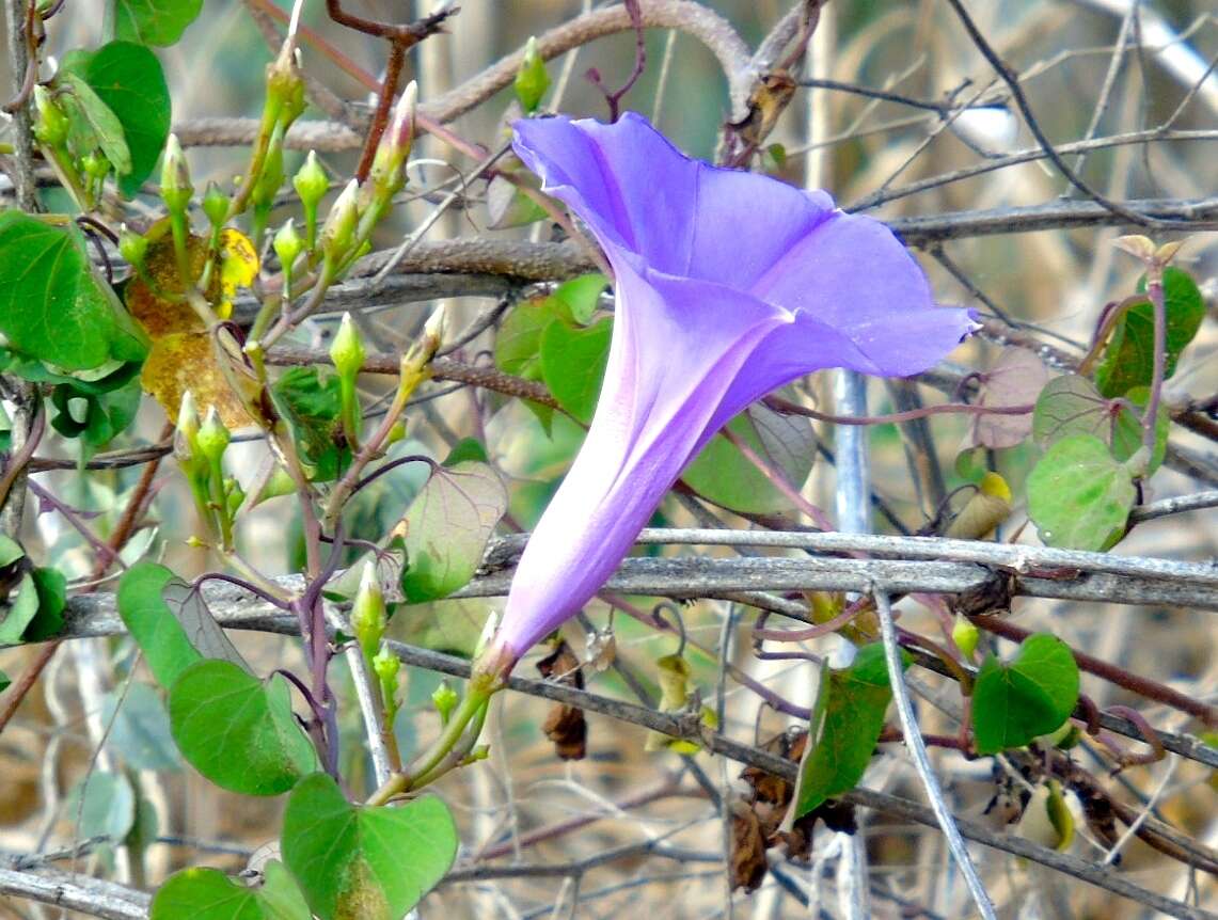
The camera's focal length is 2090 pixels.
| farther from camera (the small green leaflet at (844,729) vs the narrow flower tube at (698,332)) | the small green leaflet |
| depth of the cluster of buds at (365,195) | 0.273m |
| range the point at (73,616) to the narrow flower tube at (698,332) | 0.112m |
